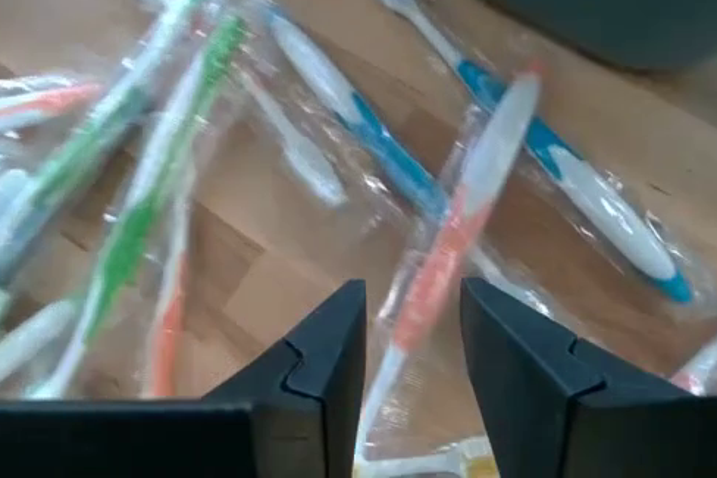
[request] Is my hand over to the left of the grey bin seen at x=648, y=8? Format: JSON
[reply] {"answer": true}
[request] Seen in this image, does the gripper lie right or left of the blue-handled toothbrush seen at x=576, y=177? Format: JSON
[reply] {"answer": "left"}
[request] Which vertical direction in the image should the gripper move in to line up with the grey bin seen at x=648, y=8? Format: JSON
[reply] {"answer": "up"}
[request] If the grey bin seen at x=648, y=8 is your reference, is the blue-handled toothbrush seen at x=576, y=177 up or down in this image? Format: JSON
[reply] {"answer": "down"}
